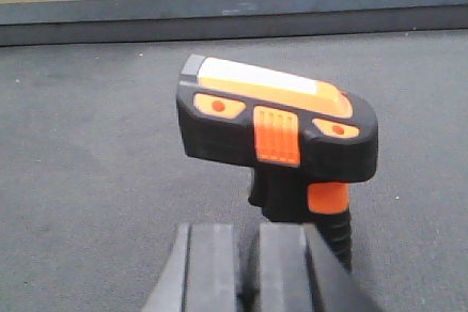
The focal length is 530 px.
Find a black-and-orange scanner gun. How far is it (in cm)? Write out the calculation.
Position in the image: (306, 134)
Edges: (181, 133), (361, 181)
Size in the image = sqrt((361 - 181)**2 + (181 - 133)**2) = 186 px
True size ~ 9.0 cm
Distance from the camera = focal length * true size / size in the image = 530 * 9.0 / 186 = 25.6 cm
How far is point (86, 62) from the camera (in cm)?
85.8
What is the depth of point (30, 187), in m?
0.53
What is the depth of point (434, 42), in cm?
80.4
